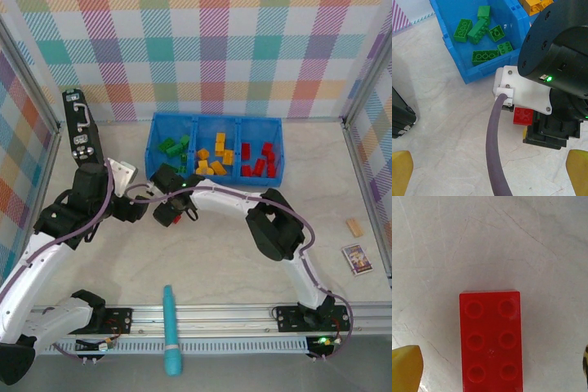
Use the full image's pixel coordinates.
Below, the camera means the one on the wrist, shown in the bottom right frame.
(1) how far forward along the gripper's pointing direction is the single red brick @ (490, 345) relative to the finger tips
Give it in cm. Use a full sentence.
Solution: In the pointing direction, the distance still to close between the jaws and the single red brick @ (490, 345) is 1.5 centimetres.
